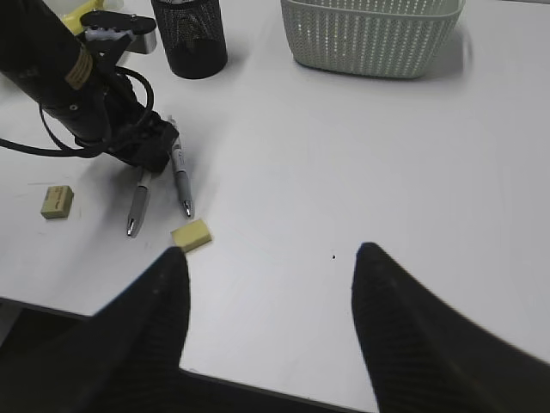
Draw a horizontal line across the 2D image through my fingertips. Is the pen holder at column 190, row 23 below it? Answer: No
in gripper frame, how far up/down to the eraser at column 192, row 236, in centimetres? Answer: Down: 11.2 centimeters
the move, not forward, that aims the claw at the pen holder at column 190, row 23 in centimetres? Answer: Left: 8.1 centimeters, then up: 4.8 centimeters
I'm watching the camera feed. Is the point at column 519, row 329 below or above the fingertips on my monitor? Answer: Below
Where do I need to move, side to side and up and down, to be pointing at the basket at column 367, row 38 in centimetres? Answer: Right: 10.8 centimeters, then up: 3.4 centimeters
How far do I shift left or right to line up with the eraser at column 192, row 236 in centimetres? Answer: Left: 6.5 centimeters
